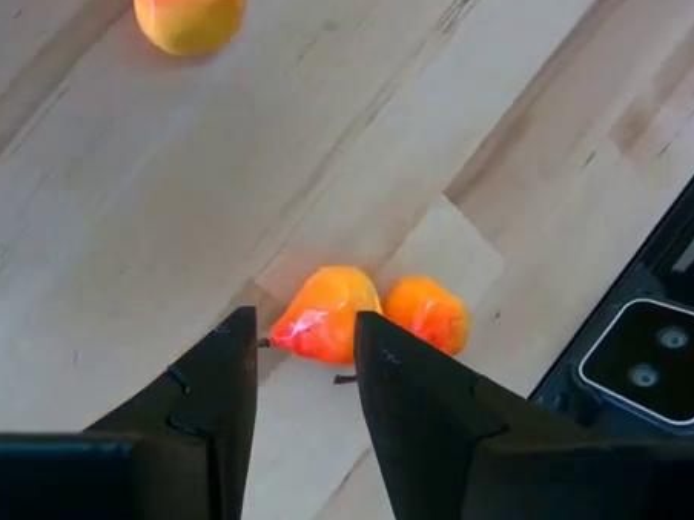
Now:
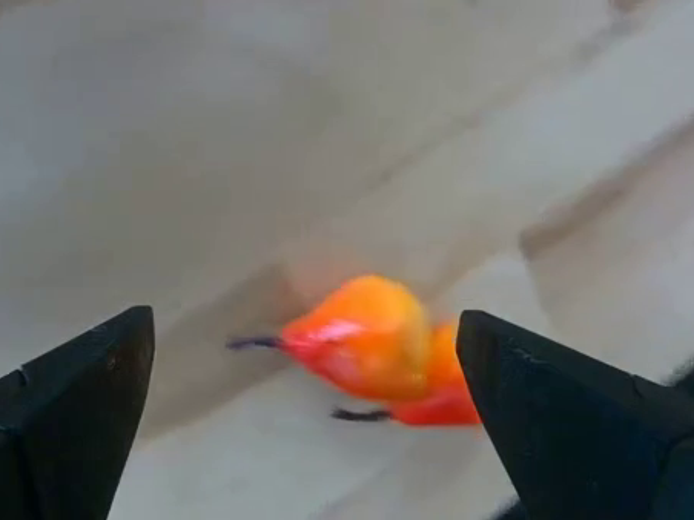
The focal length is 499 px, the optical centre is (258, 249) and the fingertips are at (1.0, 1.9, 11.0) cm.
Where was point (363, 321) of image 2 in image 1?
[324, 307]
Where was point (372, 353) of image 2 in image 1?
[338, 329]
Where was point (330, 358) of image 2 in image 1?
[310, 342]
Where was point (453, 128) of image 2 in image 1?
[355, 126]
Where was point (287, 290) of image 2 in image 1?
[268, 295]
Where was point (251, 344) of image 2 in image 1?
[258, 347]
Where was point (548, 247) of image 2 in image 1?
[473, 187]
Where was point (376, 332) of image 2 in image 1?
[336, 312]
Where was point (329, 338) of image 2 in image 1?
[304, 327]
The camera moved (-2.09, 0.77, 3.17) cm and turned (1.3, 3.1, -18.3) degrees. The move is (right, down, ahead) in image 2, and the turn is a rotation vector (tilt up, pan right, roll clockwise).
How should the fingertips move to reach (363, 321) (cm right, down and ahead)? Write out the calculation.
Match in image 1: (324, 307)
Lens distortion: small
Without the rotation = (324, 307) rotated by (-1.3, -3.1, 18.3) degrees = (274, 332)
Shift in x = 274 - 363 = -89 px
Pixels from centre = 274 - 258 = 16 px
Depth = (focal length · move right - pixels from centre · move ahead) / shift = (499 · (-2.09) - 16 · 3.17) / (-89) = (-1042.91 - 50.72) / (-89) = -1093.63 / (-89) = 12.3 cm
Right of the camera = (x - centre x) · depth / focal length = (363 - 258) · 12.3 / 499 = 2.6 cm
Down from the camera = (y - centre y) · depth / focal length = (321 - 249) · 12.3 / 499 = 1.8 cm
From the fingertips = (right, down, depth) - fingertips = (2.6, 1.8, 12.3) - (1.0, 1.9, 11.0) = (1.6, -0.1, 1.3) cm
Is that point where the fingertips would close? maybe
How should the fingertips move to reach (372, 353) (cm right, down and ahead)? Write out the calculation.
Match in image 1: (338, 329)
Lens distortion: small
Without the rotation = (338, 329) rotated by (-1.3, -3.1, 18.3) degrees = (280, 357)
Shift in x = 280 - 372 = -92 px
Pixels from centre = 280 - 258 = 22 px
Depth = (focal length · move right - pixels from centre · move ahead) / shift = (499 · (-2.09) - 22 · 3.17) / (-92) = (-1042.91 - 69.74) / (-92) = -1112.65 / (-92) = 12.1 cm
Right of the camera = (x - centre x) · depth / focal length = (372 - 258) · 12.1 / 499 = 2.8 cm
Down from the camera = (y - centre y) · depth / focal length = (353 - 249) · 12.1 / 499 = 2.5 cm
From the fingertips = (right, down, depth) - fingertips = (2.8, 2.5, 12.1) - (1.0, 1.9, 11.0) = (1.8, 0.6, 1.1) cm
Is that point where the fingertips would close? maybe
